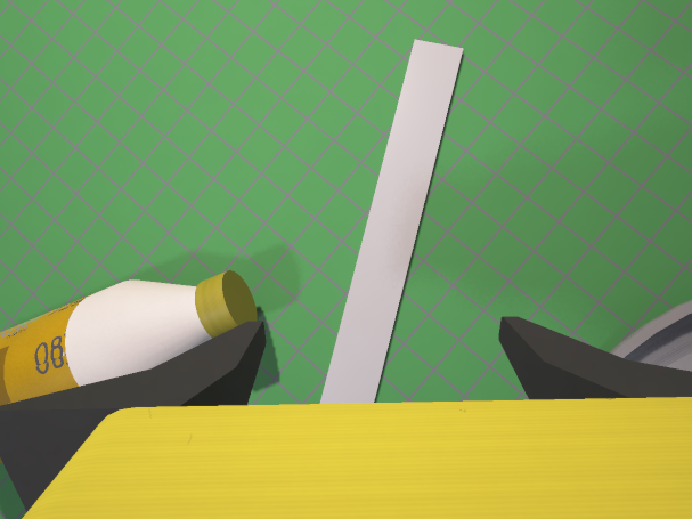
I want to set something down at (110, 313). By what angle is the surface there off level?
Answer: About 40°.
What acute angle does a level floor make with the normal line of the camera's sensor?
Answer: About 82°.
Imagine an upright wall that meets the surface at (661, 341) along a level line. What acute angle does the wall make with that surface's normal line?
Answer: About 26°.
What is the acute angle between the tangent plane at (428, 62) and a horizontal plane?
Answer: About 0°.
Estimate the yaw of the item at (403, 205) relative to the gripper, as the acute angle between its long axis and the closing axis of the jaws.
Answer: About 74°.
